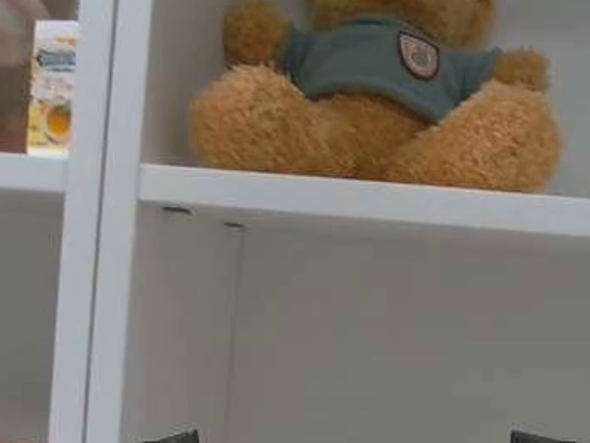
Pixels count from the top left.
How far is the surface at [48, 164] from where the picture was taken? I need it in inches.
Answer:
13.7 in
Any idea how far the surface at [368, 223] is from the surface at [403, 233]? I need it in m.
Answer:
0.065 m
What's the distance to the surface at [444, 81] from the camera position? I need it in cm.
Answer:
45.4 cm
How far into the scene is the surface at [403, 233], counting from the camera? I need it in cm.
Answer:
40.8 cm
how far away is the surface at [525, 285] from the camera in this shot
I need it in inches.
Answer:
21.3 in
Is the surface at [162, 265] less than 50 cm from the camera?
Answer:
Yes
